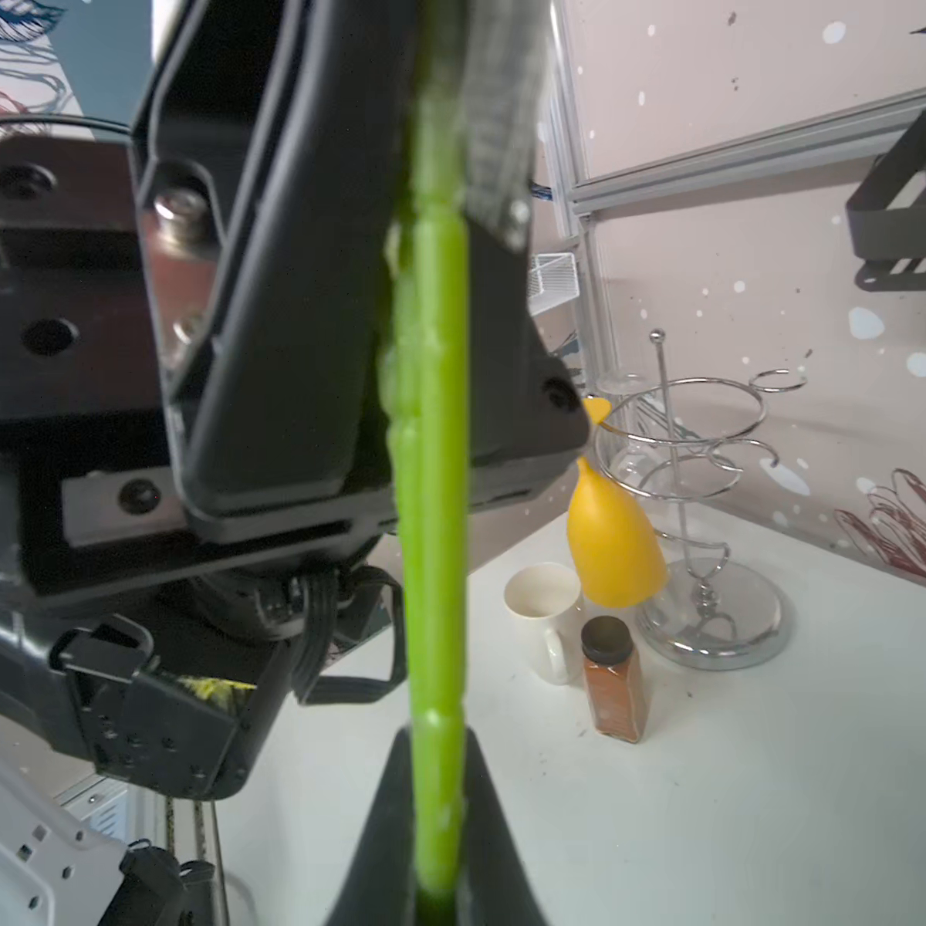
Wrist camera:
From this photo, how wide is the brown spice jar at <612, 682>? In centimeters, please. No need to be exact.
5 centimeters
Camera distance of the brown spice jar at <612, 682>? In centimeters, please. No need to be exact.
45 centimeters
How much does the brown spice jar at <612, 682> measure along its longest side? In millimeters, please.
112 millimeters
